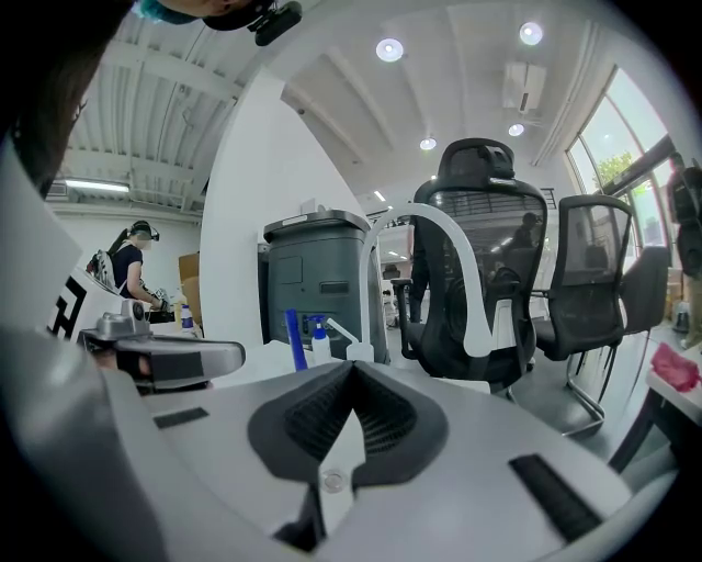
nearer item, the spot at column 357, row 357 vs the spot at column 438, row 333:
spot at column 357, row 357
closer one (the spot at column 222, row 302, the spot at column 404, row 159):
spot at column 222, row 302
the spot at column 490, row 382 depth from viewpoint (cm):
42.7
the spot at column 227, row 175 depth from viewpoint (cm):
60.1
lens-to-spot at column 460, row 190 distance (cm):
40.9
